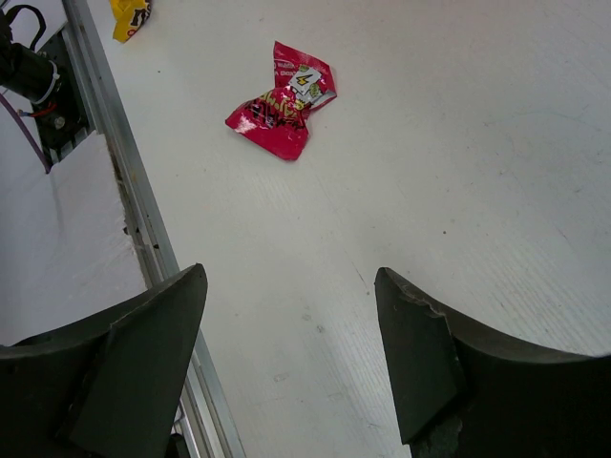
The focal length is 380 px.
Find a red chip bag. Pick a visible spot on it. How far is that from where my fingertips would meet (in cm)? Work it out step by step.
Where the fingertips would meet: at (289, 276), depth: about 14.9 cm
Red chip bag: at (270, 119), depth: about 35.3 cm
Forward = object depth - fingertip depth = 35.3 - 14.9 = 20.4 cm
Right of the fingertips: about -2.7 cm
Down from the fingertips: about -12.5 cm
Straight-line distance = sqrt(forward^2 + right^2 + down^2) = sqrt(20.4^2 + (-2.7)^2 + (-12.5)^2) = 24.1 cm
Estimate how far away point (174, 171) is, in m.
0.407
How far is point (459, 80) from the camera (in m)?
0.296
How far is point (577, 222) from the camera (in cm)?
24.2
